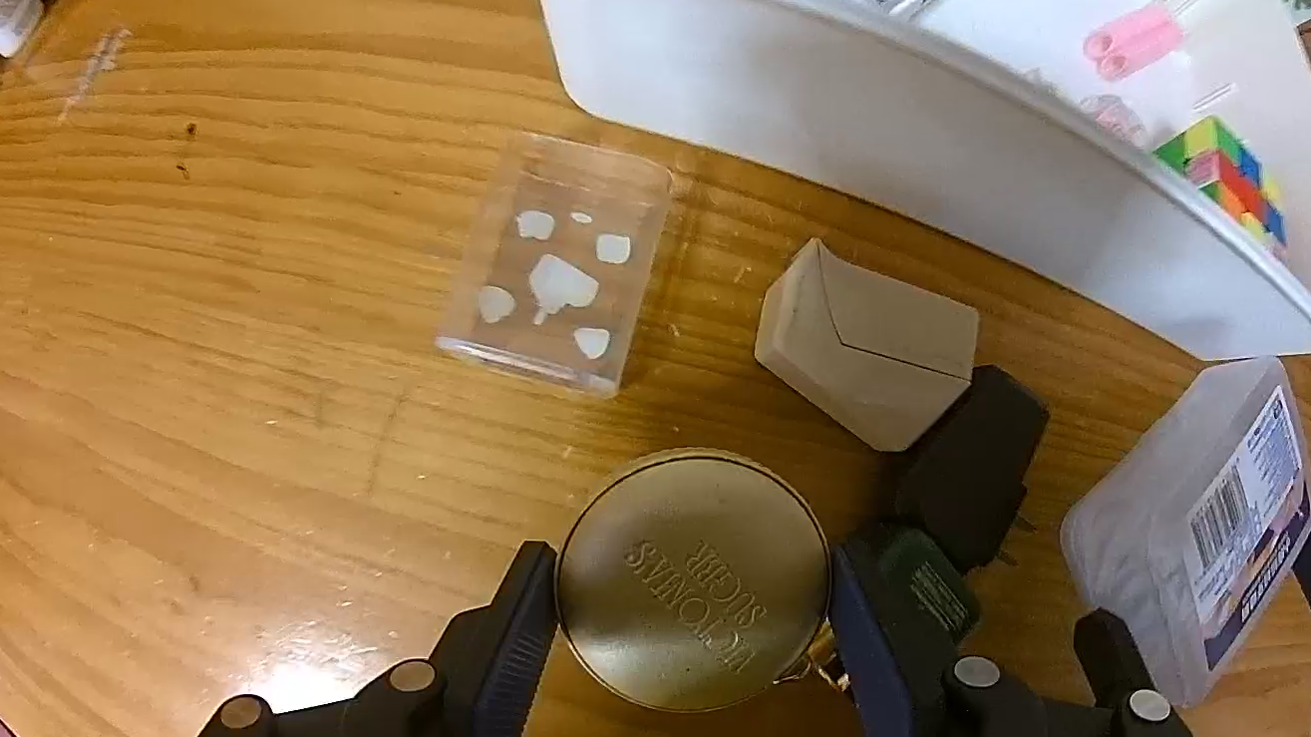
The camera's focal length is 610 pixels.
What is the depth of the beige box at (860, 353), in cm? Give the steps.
Physical size ≈ 4.1 cm
Edges: (831, 418), (894, 278)
Size in pixels = √((894 − 831)² + (418 − 278)²) = 154 px
Distance from the camera = focal length × physical size / size in pixels = 610 × 4.1 / 154 = 16.2 cm
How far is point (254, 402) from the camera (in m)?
0.151
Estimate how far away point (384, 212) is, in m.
0.162
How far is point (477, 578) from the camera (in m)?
0.156
